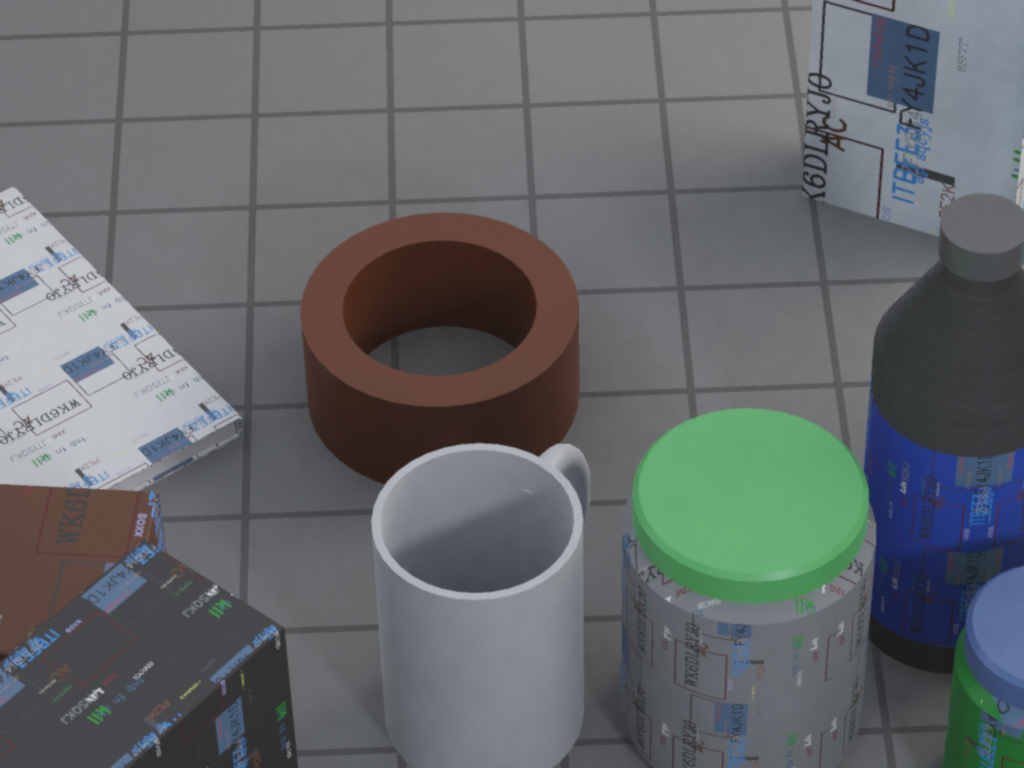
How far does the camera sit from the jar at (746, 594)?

3.9 feet

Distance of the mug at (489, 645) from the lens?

4.0 feet

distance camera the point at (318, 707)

4.3 feet

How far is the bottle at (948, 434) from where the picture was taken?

4.0 feet

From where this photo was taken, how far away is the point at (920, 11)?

4.6 feet

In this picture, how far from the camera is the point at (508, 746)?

4.1 feet

